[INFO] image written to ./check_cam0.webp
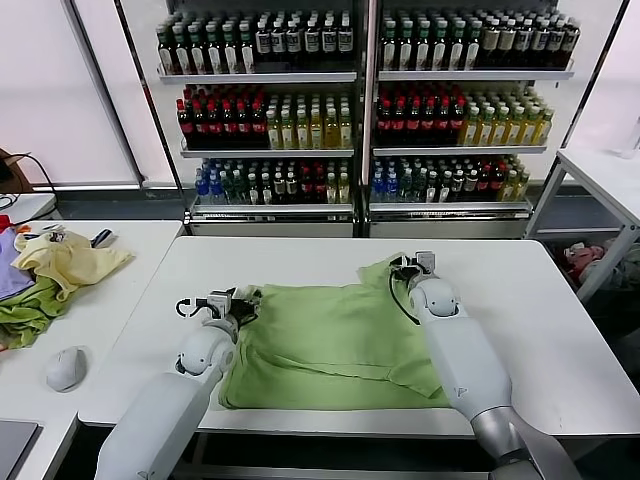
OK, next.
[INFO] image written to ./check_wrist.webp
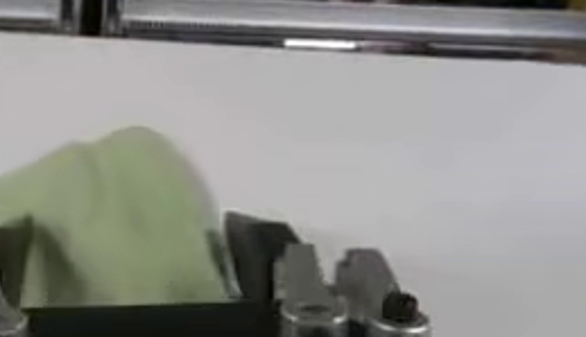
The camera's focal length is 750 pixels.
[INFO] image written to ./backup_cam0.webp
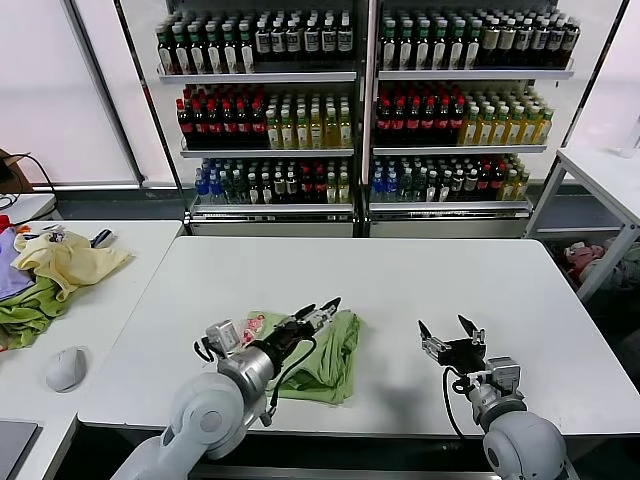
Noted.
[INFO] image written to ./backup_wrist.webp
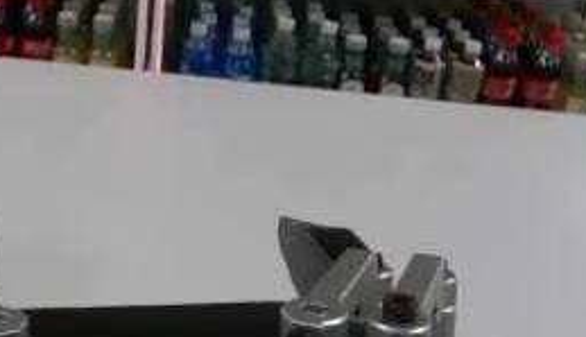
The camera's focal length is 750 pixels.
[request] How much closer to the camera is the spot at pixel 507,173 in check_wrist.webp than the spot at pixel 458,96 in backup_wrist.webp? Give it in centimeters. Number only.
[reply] 120.7
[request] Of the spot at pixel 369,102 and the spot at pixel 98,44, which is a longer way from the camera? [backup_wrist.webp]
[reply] spot at pixel 98,44
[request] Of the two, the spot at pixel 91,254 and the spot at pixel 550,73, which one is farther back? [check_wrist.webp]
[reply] spot at pixel 550,73
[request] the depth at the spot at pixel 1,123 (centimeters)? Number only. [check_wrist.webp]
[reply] 24.4
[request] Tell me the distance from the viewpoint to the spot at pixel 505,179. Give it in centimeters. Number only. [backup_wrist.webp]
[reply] 52.1
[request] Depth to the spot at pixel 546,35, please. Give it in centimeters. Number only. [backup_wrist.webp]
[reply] 150.9
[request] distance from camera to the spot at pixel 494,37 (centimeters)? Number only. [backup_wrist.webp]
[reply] 150.8
